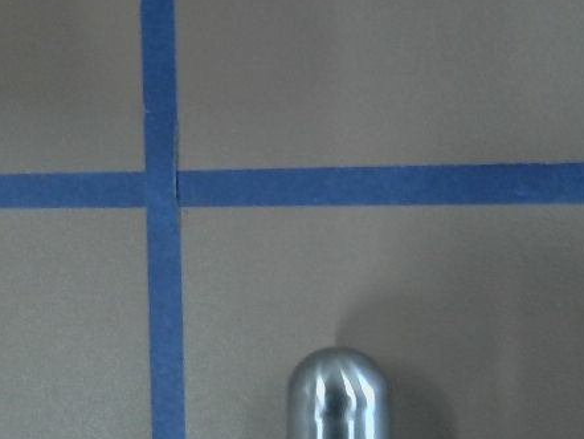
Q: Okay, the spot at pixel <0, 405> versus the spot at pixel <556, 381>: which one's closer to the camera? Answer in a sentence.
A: Looking at the spot at pixel <0, 405> and the spot at pixel <556, 381>, what sits nearer the lens is the spot at pixel <556, 381>.
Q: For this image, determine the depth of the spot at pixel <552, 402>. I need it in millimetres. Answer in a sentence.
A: The distance from the camera to the spot at pixel <552, 402> is 149 mm.
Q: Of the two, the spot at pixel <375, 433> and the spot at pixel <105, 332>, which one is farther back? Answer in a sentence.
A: Of the spot at pixel <375, 433> and the spot at pixel <105, 332>, the one sitting further away is the spot at pixel <105, 332>.
